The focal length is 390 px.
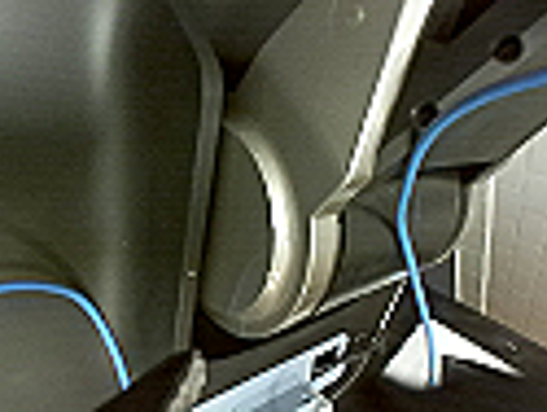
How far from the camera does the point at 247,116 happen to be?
0.622 ft

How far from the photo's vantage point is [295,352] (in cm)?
33.6

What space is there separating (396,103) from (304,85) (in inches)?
1.51

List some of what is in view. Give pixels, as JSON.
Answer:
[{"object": "blue cable", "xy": [404, 208]}]

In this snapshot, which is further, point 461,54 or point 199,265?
point 199,265

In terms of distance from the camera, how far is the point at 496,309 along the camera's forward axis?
1737 mm

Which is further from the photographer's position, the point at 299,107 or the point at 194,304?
the point at 194,304

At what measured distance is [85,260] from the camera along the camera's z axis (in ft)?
0.654

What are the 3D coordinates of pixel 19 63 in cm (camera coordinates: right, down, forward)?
(-10.8, -6.1, 16.0)

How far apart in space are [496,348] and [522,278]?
0.823m

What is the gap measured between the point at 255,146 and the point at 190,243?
0.061 m

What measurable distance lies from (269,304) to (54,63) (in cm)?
14.7

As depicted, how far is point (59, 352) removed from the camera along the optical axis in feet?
0.662

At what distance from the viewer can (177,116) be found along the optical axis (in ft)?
0.616

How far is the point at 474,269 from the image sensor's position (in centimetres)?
166.3

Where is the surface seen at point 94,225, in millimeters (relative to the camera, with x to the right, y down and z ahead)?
(-94, 10, 198)

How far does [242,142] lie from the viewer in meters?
0.185

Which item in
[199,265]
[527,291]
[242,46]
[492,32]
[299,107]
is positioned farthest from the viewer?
[527,291]
